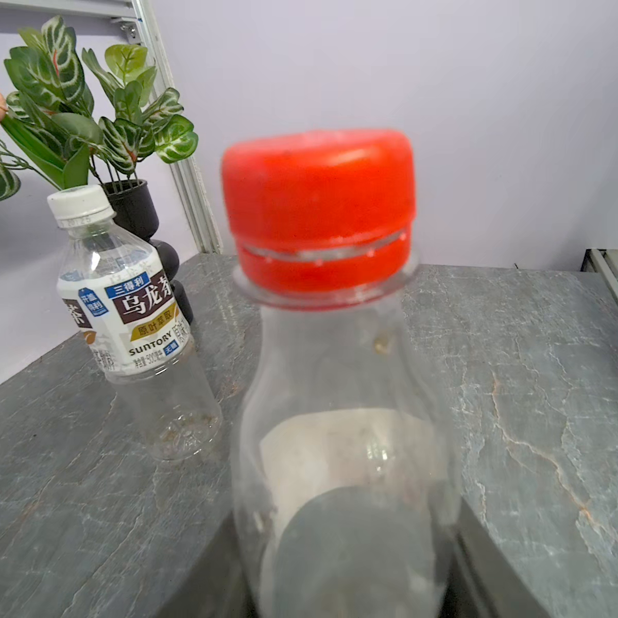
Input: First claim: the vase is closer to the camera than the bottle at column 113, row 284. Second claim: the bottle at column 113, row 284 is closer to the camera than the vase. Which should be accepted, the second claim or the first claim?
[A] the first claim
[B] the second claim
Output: B
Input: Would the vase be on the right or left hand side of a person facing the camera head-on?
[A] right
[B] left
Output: A
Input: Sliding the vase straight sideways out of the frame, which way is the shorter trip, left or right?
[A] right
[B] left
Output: B
